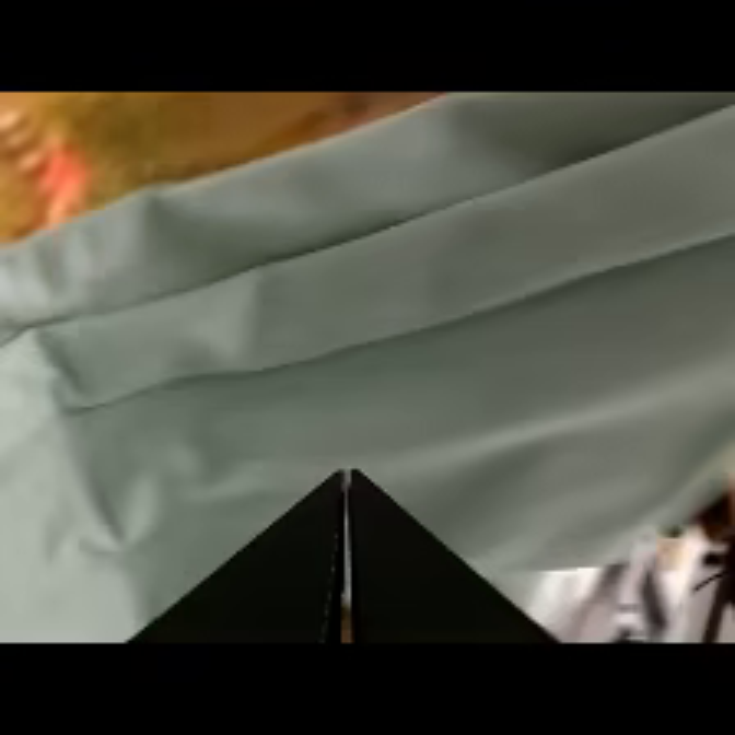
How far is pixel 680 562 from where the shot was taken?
0.79 meters

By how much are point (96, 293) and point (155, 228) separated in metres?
0.04

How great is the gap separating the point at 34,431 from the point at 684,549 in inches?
26.53

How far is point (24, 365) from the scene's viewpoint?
1.066 ft

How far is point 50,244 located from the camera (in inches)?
12.78

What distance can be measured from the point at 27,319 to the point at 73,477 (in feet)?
0.23

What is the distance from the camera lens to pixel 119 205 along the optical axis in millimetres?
342

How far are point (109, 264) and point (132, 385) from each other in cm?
5.5

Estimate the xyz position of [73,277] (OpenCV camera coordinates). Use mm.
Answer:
(-114, -43, 333)

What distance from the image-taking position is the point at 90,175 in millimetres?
333

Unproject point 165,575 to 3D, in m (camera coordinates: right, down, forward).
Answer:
(-0.080, 0.088, 0.355)

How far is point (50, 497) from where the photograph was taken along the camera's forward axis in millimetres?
332

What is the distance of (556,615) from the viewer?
0.64 metres

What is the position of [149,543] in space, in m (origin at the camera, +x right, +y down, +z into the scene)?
(-0.086, 0.073, 0.353)

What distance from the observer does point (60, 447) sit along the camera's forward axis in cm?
33.2

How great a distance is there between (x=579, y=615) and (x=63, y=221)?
0.54 metres

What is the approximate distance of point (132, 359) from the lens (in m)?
0.35
